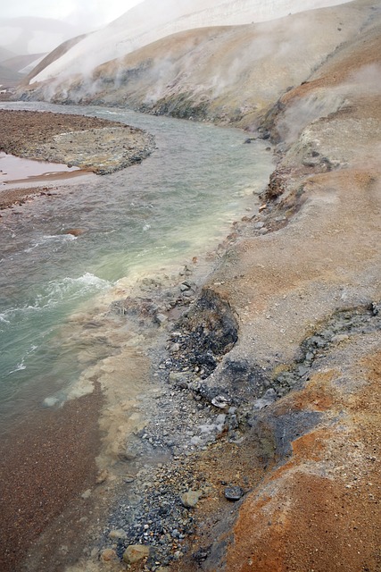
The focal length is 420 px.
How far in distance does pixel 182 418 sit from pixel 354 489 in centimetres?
460

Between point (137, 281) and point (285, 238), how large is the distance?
6.13m

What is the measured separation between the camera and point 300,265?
13961 mm

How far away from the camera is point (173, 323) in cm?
1410

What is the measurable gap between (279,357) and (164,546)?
5.10 metres

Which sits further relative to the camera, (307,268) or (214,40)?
(214,40)

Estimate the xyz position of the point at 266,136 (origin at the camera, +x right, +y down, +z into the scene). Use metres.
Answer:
(6.90, -13.59, 37.91)

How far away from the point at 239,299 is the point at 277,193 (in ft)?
38.6

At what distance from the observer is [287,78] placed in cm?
4825

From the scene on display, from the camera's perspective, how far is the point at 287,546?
20.2ft

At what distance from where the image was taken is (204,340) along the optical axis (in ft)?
41.3

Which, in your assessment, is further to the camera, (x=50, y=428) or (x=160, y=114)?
(x=160, y=114)

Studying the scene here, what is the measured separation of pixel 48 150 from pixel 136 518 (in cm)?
3658

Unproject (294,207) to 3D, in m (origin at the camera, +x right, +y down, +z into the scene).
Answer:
(4.82, -3.60, 19.23)

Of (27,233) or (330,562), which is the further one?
(27,233)

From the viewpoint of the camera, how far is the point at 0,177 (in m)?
32.2

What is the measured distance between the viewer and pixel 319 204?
18.0 meters

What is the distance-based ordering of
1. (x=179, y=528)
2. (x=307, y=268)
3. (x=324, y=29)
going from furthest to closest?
(x=324, y=29) > (x=307, y=268) > (x=179, y=528)

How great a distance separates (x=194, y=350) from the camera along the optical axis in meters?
12.5

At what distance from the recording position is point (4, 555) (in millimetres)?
7973

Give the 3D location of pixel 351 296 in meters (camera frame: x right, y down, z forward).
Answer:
(4.72, 0.30, 12.24)

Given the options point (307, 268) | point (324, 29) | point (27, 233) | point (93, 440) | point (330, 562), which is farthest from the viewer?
point (324, 29)

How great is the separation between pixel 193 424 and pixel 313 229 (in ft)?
31.0
